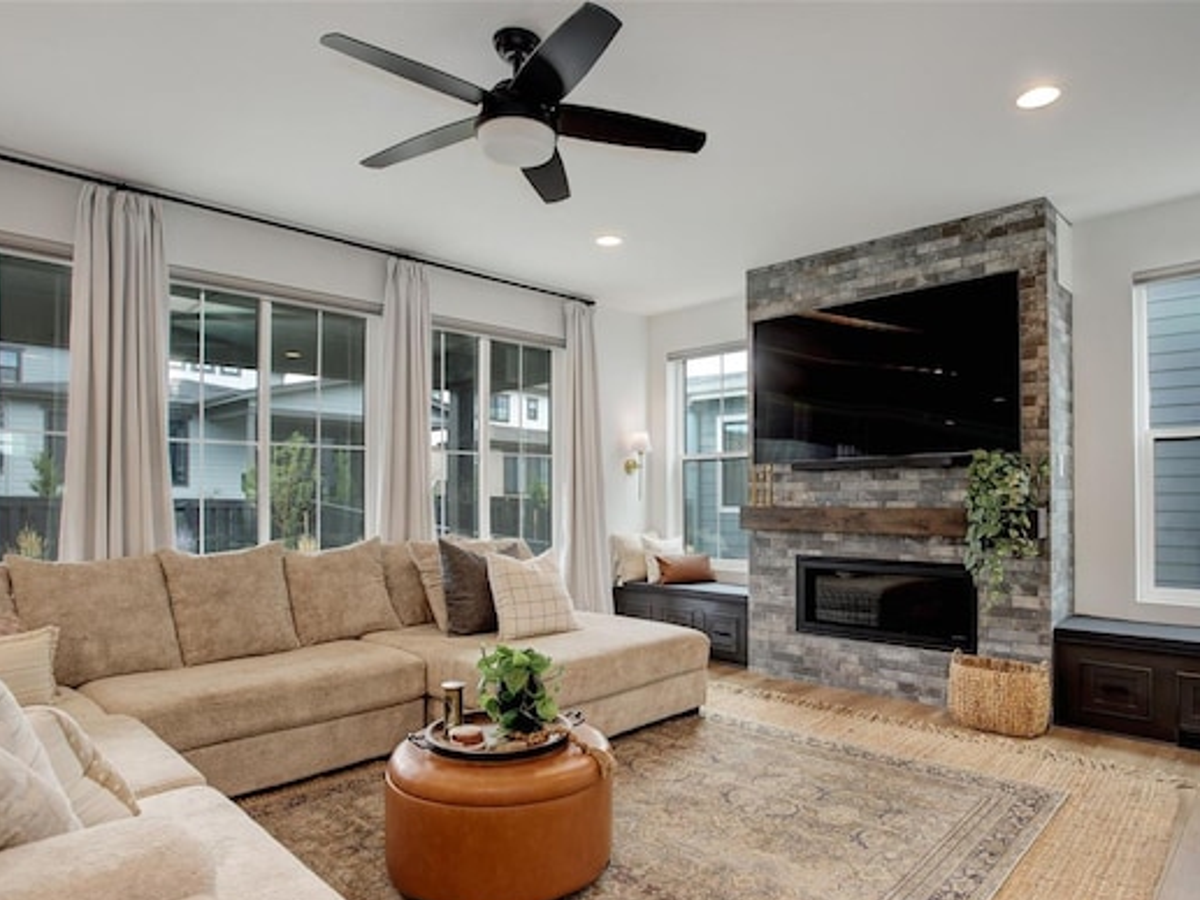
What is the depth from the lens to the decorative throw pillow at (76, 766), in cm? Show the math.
Opposite edges: (49, 706), (113, 821)
Real span parallel to the image plane ≈ 26.6 cm
Apparent span = √((113 − 49)² + (821 − 706)²) = 132 px
Focal length ≈ 780 px
Distance from the camera = focal length × real span / apparent span = 780 × 26.6 / 132 = 157.2 cm
